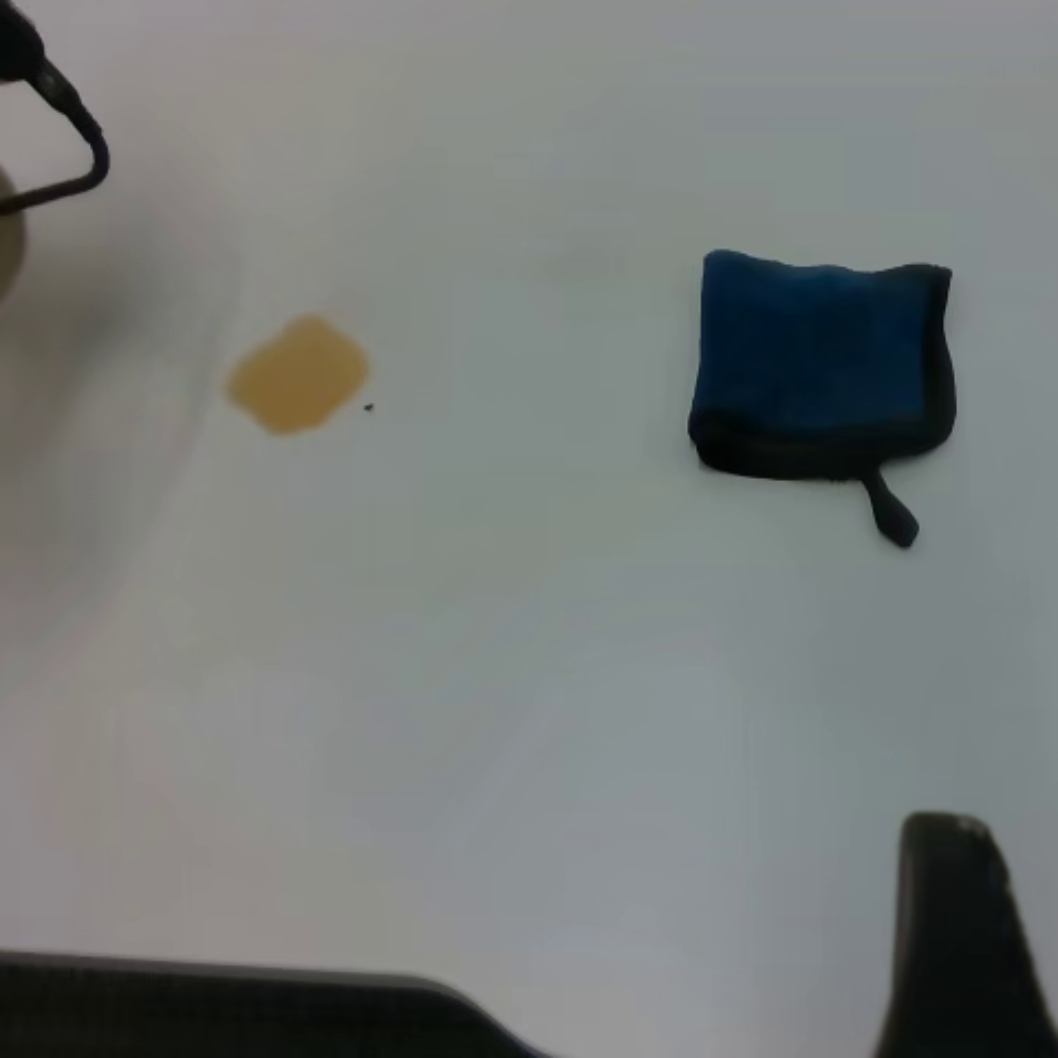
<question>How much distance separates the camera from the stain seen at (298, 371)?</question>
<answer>60.6 centimetres.</answer>
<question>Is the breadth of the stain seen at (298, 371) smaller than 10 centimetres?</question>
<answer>Yep.</answer>
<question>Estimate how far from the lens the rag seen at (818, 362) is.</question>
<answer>58.3 centimetres.</answer>
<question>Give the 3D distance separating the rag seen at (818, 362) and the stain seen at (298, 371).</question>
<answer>23.3 centimetres.</answer>
